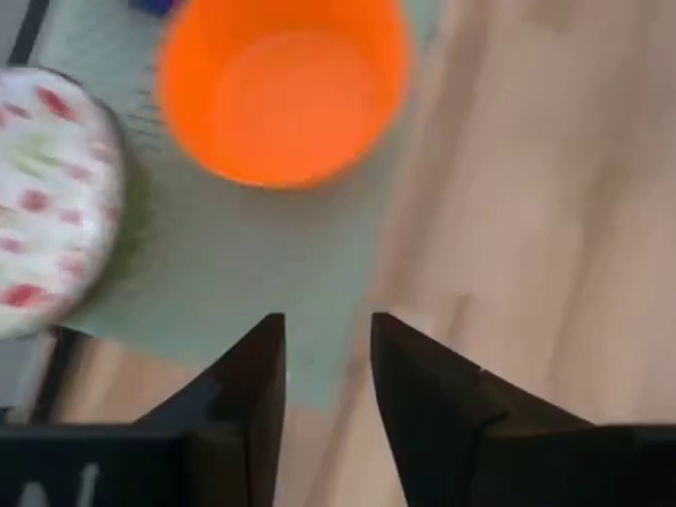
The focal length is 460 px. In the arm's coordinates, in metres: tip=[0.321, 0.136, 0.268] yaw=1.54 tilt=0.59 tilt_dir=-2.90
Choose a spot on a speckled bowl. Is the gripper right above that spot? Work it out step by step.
Speckled bowl: pixel (3, 204)
Where the gripper would land: (361, 353)
Gap right in the picture ≈ -0.169 m
Gap up in the picture ≈ 0.071 m
Picture right, in the arm's axes = (cos(yaw), sin(yaw)) = (cos(1.54), sin(1.54)) = (0.031, 1.000)
Picture up, in the arm's axes = (-sin(yaw), cos(yaw)) = (-1.000, 0.031)
Move = gap right · picture right + gap up · picture up = -0.169 · (0.031, 1.000) + 0.071 · (-1.000, 0.031) = (-0.076, -0.167) m
Target = tip + move = (0.321, 0.136) + (-0.076, -0.167) = (0.245, -0.031) m
Distance to move = √((-0.076)² + (-0.167)²) = 0.183 m
Lined up (within 0.02 m)? 0.183 ≥ 0.02, so no
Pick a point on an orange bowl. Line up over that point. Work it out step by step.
Orange bowl: pixel (285, 85)
Where the gripper would land: (361, 353)
Gap right in the picture ≈ -0.031 m
Gap up in the picture ≈ 0.142 m
Picture right, in the arm's axes = (cos(yaw), sin(yaw)) = (cos(1.54), sin(1.54)) = (0.031, 1.000)
Picture up, in the arm's axes = (-sin(yaw), cos(yaw)) = (-1.000, 0.031)
Move = gap right · picture right + gap up · picture up = -0.031 · (0.031, 1.000) + 0.142 · (-1.000, 0.031) = (-0.143, -0.027) m
Target = tip + move = (0.321, 0.136) + (-0.143, -0.027) = (0.178, 0.109) m
Distance to move = √((-0.143)² + (-0.027)²) = 0.146 m
Lined up before the move (within 0.02 m)? 0.146 ≥ 0.02, so no
